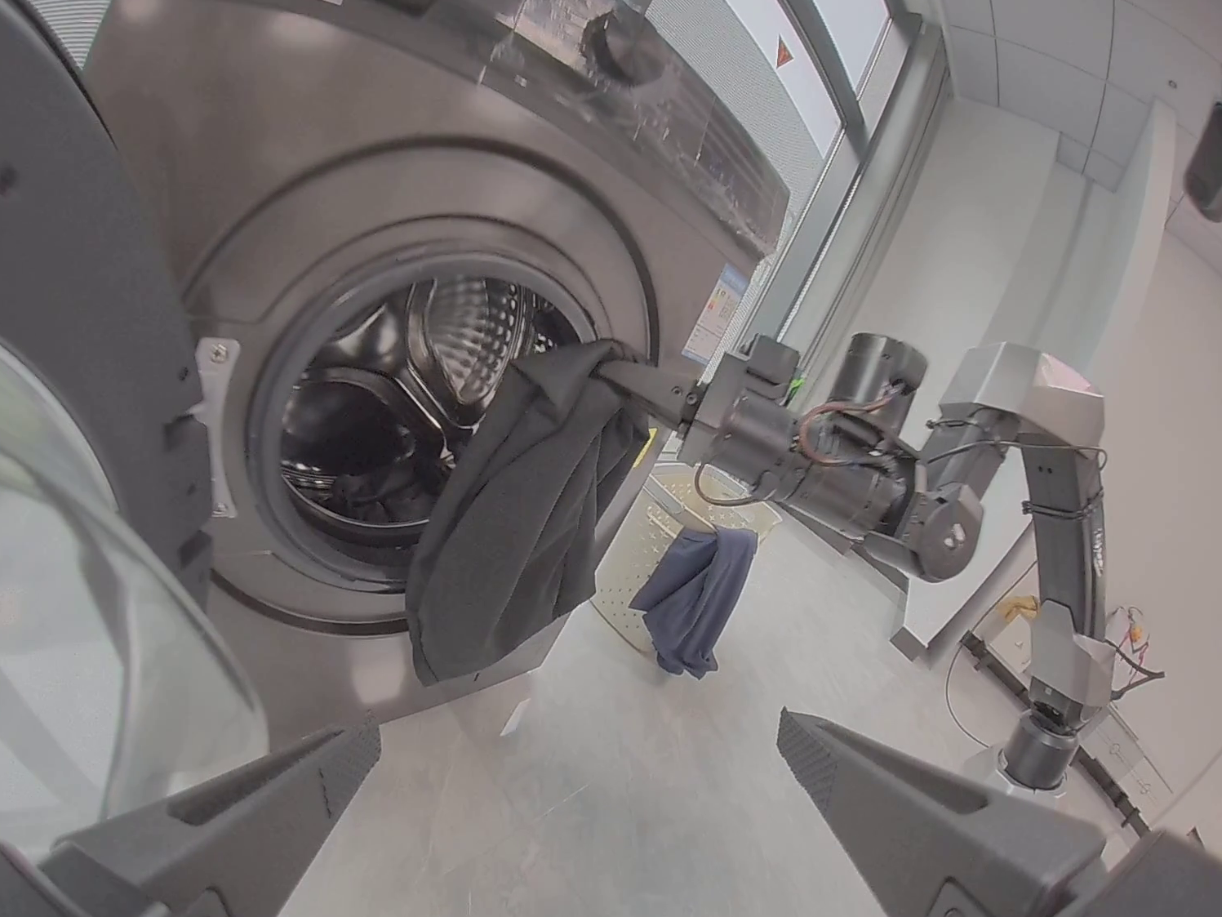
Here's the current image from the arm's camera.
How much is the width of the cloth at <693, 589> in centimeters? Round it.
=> The cloth at <693, 589> measures 17 cm across.
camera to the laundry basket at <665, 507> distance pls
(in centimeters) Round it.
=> The depth at the laundry basket at <665, 507> is 82 cm.
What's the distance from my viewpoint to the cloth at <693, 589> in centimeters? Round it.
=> Judging by eye, the cloth at <693, 589> is 76 cm from the camera.
